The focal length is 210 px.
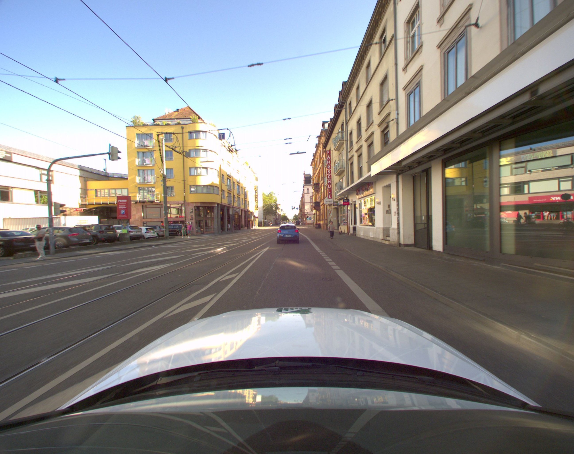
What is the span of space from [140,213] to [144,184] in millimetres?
4493

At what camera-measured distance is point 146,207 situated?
33321 mm

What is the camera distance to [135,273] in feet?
22.8

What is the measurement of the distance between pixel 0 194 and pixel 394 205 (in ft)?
163

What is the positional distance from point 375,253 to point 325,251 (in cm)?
261

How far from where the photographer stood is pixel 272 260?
868 centimetres

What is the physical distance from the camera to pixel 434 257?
7.57 m

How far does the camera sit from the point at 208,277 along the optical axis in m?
6.24

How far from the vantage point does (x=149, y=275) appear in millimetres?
6595

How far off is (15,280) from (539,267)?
46.4 feet

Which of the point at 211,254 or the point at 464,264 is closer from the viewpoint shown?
the point at 464,264

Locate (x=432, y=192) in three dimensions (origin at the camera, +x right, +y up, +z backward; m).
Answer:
(5.46, 1.28, -8.30)

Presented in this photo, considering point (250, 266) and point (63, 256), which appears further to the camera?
point (63, 256)

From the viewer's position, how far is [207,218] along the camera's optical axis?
3816 cm

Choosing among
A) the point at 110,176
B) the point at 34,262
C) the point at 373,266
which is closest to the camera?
the point at 373,266

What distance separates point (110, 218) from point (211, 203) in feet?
67.8

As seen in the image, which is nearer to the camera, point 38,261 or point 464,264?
point 464,264

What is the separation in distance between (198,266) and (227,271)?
168 cm

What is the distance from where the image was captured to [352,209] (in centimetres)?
1997

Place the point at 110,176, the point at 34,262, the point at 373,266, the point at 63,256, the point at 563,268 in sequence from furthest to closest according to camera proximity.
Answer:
1. the point at 110,176
2. the point at 63,256
3. the point at 34,262
4. the point at 373,266
5. the point at 563,268

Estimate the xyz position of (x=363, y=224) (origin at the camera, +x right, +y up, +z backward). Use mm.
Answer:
(6033, 89, -17791)

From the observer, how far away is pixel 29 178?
2724 centimetres

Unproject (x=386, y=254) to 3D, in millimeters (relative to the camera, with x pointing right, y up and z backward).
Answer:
(4095, -1234, -9213)
